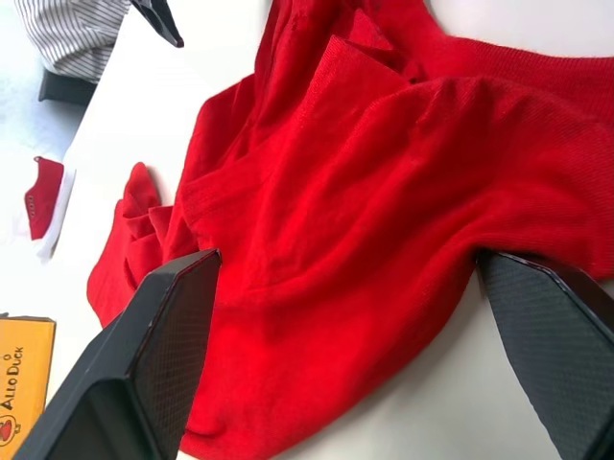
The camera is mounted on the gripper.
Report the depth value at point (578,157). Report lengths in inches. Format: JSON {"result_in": 3}
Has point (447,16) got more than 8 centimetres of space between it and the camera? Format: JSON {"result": true}
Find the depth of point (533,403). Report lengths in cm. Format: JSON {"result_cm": 8}
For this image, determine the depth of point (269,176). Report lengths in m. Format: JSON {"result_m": 0.15}
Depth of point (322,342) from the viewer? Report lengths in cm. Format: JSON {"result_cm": 11}
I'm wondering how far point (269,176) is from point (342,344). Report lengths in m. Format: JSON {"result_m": 0.07}
